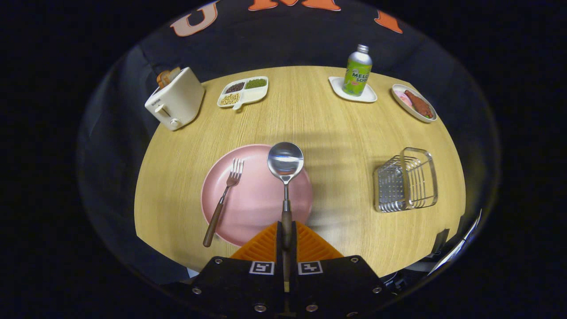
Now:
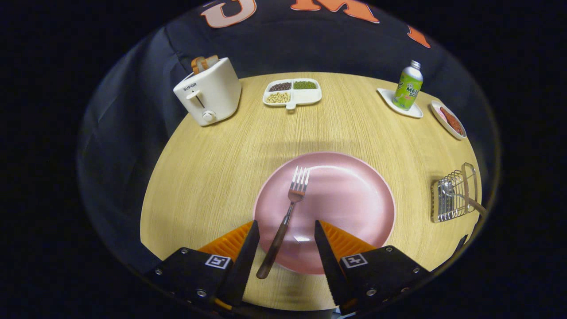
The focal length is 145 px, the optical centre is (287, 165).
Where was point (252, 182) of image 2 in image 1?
[205, 174]
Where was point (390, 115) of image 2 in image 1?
[335, 103]
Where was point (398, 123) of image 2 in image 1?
[343, 109]
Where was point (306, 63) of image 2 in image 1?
[265, 59]
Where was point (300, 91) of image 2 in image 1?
[250, 90]
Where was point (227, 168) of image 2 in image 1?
[189, 164]
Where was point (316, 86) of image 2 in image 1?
[266, 82]
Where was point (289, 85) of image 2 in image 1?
[243, 85]
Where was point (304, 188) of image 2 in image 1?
[239, 175]
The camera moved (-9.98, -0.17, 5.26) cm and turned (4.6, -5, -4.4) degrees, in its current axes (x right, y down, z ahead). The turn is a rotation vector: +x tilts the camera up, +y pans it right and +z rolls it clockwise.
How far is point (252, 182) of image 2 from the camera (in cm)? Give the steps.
Same point in image 1: (205, 174)
Lens distortion: too large to triangulate
Depth ≈ 25.6 cm
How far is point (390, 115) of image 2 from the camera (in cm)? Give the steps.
Same point in image 1: (335, 103)
Lens distortion: too large to triangulate
Depth ≈ 28.8 cm
